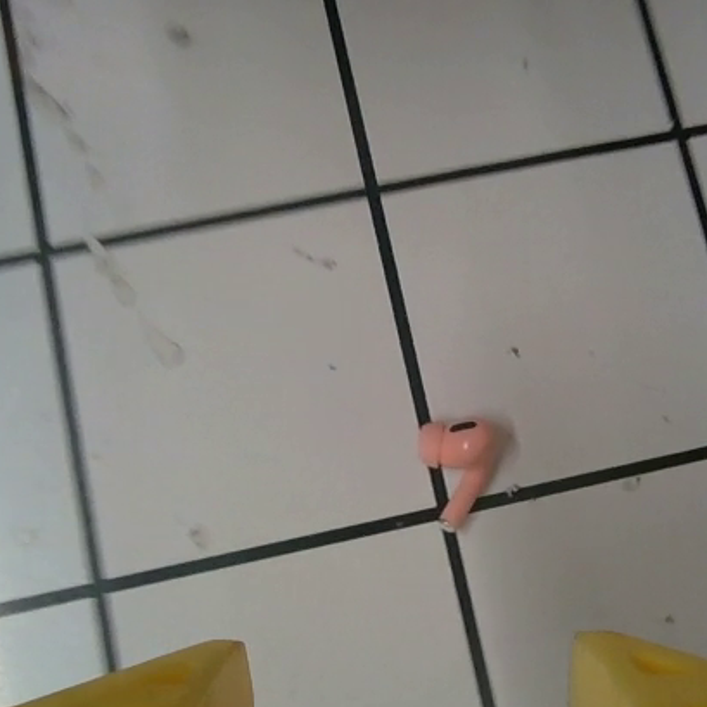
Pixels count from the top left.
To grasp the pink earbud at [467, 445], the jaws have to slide right.
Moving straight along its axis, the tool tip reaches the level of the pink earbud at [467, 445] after 98 mm.
